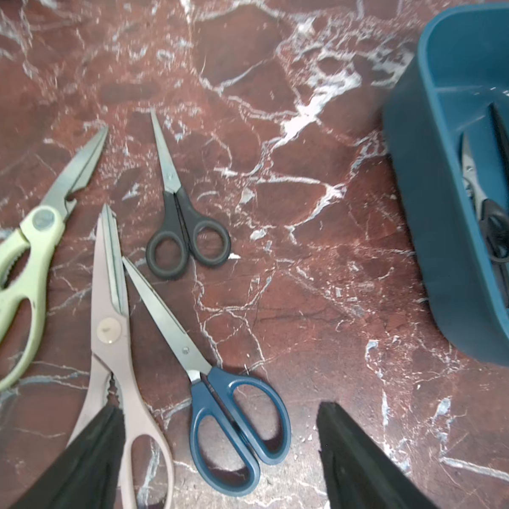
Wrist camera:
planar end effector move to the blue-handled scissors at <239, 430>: Right: 0.01m and down: 0.10m
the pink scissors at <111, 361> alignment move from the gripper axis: Left: 0.07m and down: 0.06m
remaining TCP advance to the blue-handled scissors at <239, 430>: 0.06m
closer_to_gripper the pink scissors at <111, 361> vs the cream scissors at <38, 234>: The pink scissors
